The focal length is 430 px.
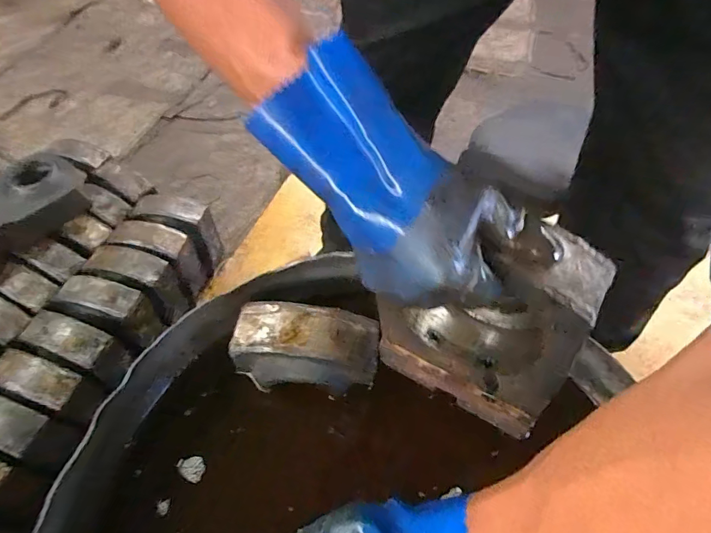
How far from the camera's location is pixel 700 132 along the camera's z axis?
500 mm

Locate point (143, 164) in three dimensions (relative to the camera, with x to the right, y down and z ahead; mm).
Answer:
(-639, -307, 1265)

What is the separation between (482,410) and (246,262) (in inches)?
30.40

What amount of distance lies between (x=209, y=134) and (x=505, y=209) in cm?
129.0

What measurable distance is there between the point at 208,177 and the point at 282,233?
1.104ft

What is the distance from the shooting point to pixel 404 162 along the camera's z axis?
0.255 m

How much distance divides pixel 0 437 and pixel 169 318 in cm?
32.3

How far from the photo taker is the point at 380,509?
33.2cm

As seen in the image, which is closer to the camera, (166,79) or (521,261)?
(521,261)

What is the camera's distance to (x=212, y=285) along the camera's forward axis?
1000mm

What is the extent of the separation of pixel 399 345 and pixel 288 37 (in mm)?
276

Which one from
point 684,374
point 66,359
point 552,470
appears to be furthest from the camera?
point 66,359

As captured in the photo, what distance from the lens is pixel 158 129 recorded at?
1378 mm

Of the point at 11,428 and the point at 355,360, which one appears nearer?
the point at 355,360

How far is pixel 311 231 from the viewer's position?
1098mm

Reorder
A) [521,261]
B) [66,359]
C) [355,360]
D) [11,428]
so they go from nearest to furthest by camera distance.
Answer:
[521,261], [355,360], [11,428], [66,359]

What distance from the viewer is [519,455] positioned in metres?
0.449

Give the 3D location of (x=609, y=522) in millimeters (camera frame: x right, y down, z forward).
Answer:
(101, 102, 178)

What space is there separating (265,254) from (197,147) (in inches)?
19.99

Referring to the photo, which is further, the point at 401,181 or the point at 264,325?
the point at 264,325

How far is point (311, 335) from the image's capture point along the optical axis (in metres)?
0.454

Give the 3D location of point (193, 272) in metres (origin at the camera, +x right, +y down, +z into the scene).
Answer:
(-0.359, 0.012, 0.931)

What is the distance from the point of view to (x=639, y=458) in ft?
0.550
